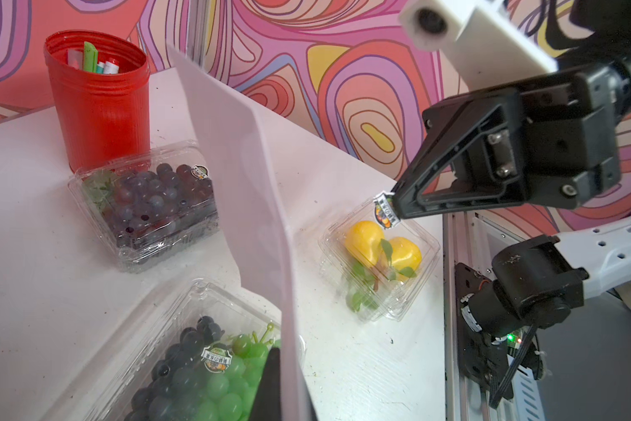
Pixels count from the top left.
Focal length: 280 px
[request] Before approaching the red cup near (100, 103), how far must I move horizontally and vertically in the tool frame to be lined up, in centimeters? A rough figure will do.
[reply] left: 21, then up: 4
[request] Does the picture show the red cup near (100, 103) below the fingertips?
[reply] no
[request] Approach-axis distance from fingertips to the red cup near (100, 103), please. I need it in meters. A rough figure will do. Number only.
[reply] 0.28
